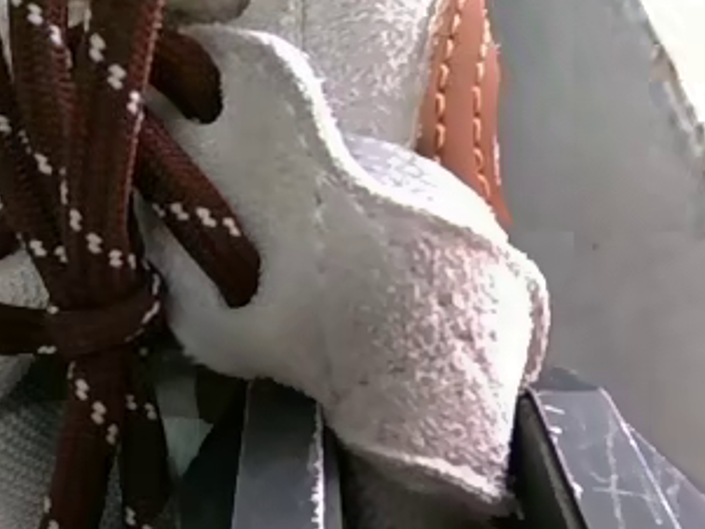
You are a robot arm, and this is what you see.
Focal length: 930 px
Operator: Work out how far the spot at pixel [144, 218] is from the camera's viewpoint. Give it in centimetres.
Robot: Around 8 cm.
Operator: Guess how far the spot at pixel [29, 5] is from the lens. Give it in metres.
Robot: Around 0.08 m.
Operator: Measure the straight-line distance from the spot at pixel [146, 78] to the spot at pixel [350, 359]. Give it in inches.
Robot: Roughly 1 in.
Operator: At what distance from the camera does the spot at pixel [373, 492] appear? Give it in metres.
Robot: Its depth is about 0.07 m.
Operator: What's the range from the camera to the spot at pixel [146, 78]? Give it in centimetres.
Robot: Roughly 7 cm from the viewpoint.
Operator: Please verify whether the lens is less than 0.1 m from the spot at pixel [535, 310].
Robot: yep
